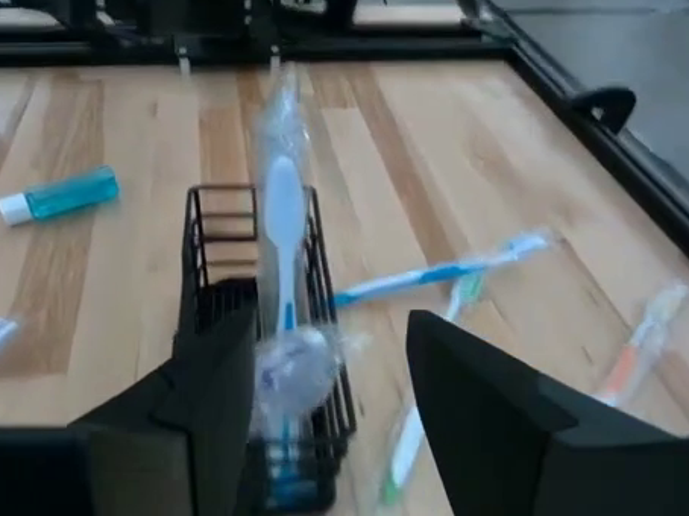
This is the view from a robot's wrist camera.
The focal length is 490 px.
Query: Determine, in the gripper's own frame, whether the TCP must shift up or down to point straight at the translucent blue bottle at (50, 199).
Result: down
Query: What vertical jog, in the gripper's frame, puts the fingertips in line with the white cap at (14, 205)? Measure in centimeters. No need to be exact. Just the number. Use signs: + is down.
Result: 5
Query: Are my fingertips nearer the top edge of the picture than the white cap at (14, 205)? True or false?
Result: False.
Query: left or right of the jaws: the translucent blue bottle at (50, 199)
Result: left
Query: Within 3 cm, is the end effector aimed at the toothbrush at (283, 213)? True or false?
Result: True.
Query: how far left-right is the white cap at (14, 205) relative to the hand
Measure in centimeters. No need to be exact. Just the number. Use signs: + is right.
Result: -22
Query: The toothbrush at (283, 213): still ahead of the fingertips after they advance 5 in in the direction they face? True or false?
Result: False.
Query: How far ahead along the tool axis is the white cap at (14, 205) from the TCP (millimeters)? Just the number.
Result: 273
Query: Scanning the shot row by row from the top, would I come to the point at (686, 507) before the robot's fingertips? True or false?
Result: False.
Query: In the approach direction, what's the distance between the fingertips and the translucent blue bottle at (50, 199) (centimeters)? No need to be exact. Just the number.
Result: 28
